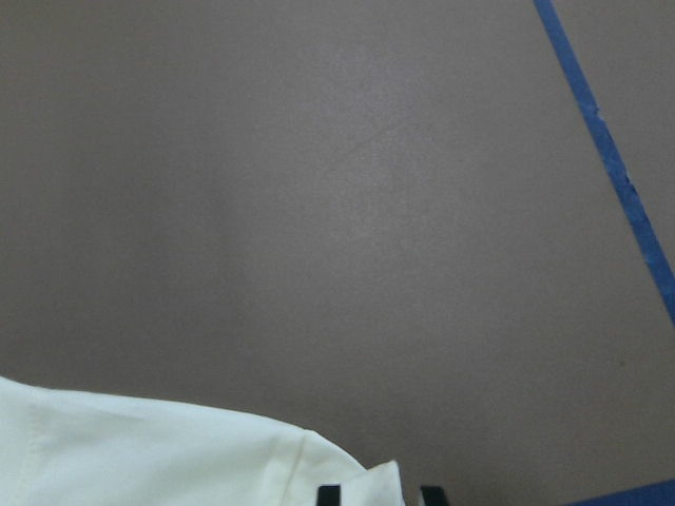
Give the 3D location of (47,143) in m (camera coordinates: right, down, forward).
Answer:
(-0.152, -0.056, 0.254)

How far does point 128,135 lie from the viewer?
256mm

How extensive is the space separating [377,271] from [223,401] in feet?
0.29

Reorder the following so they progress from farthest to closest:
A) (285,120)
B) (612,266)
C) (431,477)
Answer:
1. (285,120)
2. (612,266)
3. (431,477)

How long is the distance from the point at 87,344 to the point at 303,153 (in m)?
0.14

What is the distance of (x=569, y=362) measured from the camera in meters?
0.21

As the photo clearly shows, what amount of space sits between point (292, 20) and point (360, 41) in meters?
0.04

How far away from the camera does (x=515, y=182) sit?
0.24 metres

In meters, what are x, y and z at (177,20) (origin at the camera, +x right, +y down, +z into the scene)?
(-0.093, -0.134, 0.282)

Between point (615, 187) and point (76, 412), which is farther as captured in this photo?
point (615, 187)

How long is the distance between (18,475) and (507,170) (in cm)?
25.9

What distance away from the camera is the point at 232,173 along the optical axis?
24.8cm

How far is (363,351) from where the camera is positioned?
217 millimetres

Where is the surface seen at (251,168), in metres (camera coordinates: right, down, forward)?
(-0.044, -0.043, 0.249)

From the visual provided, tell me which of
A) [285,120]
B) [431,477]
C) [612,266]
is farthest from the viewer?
[285,120]

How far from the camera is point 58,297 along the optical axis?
22.6 centimetres

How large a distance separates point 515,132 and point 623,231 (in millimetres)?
72

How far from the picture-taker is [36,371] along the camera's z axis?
214mm

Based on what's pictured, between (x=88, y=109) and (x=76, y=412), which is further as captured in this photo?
(x=88, y=109)

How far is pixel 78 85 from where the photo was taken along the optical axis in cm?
26.7

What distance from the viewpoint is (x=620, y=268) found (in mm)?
229

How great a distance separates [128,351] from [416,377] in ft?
0.42
